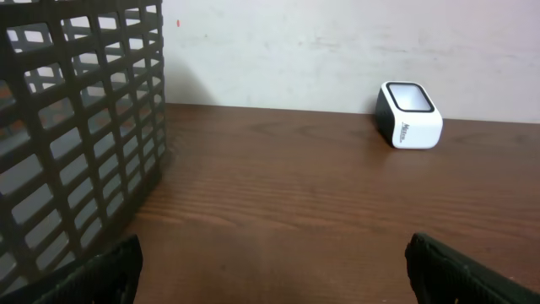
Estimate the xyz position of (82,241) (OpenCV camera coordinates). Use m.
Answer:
(-0.158, 0.074, 0.225)

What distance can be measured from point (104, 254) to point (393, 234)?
0.314 m

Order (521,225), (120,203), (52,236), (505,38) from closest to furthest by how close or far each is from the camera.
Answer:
(52,236) → (120,203) → (521,225) → (505,38)

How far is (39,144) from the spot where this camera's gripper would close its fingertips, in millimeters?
163

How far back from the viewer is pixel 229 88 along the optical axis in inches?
23.62

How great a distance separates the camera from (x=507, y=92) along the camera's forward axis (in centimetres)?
58.6

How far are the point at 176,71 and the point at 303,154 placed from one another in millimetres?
337

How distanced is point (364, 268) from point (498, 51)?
548 mm

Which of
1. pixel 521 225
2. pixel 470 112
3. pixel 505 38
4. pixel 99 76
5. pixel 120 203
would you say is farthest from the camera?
pixel 470 112

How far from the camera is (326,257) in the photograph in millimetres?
288

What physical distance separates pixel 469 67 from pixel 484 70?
3.4 cm

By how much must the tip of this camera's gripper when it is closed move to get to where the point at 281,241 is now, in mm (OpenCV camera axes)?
(11, 64, 208)

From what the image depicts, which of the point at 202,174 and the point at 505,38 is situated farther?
the point at 505,38

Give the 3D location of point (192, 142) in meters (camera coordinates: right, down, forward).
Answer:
(-0.135, -0.017, 0.469)

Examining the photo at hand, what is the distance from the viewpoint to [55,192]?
0.607 ft

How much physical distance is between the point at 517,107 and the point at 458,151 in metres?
0.259

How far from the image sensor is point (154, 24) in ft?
0.948

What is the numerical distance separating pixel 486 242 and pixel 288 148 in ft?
0.960

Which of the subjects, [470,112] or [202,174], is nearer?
[202,174]

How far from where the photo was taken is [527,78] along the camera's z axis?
57.0 centimetres

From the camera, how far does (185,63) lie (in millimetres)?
578

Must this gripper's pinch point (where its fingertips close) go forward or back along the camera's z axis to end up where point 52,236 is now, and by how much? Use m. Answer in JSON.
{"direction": "forward", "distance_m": 0.096}

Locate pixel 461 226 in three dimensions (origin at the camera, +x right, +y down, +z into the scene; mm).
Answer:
(234, 92, 335)

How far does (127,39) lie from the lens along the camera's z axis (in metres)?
0.243

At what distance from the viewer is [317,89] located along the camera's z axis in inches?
23.39

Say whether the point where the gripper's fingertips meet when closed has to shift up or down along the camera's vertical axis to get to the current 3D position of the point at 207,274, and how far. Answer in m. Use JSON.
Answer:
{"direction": "down", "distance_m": 0.084}

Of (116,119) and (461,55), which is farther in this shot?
(461,55)
